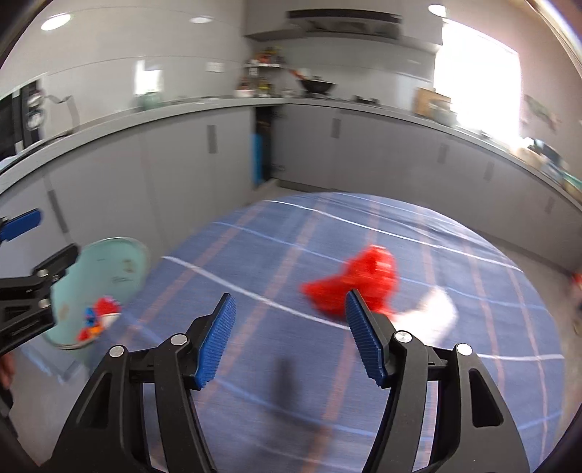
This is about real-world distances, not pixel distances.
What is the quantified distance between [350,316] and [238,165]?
131.7 cm

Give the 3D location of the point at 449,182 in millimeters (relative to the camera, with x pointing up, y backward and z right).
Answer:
(419, -1313, 1199)

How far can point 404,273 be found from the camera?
25.3 cm

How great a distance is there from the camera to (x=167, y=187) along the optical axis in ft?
2.739

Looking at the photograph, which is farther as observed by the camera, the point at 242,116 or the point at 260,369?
the point at 242,116

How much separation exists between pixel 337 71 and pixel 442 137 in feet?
3.785

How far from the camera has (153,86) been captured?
39.54 inches

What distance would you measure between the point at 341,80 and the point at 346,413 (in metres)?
2.285

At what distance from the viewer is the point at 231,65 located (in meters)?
1.539

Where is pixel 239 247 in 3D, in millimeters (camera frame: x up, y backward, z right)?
(-11, -274, -59)

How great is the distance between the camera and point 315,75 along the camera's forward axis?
1.736 meters

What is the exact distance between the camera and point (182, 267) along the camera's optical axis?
236mm

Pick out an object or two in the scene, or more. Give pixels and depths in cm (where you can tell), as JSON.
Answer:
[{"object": "blue plaid tablecloth", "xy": [273, 254], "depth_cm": 27.1}, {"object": "white scrap", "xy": [432, 310], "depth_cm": 17.5}, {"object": "bin", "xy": [106, 265], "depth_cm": 31.3}, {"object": "crumpled red plastic bag", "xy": [359, 284]}]

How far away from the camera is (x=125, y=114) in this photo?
922mm

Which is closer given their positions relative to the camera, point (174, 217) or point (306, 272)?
point (306, 272)

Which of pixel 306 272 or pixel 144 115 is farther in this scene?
pixel 144 115

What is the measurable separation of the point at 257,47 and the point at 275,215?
2374 mm

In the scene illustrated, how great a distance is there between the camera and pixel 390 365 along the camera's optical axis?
0.062 metres
